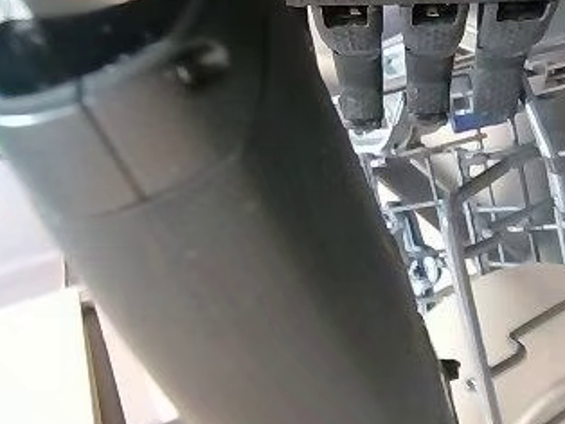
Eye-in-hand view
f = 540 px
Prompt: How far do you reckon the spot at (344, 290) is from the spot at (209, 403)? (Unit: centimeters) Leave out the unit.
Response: 2.3

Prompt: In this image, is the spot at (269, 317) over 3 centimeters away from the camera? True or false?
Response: true

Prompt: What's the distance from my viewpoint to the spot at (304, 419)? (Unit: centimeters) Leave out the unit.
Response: 7.2

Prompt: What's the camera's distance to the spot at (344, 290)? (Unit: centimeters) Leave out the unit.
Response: 6.7

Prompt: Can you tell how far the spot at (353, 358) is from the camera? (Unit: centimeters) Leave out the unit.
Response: 7.0

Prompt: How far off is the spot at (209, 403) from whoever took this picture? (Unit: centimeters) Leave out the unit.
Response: 7.3

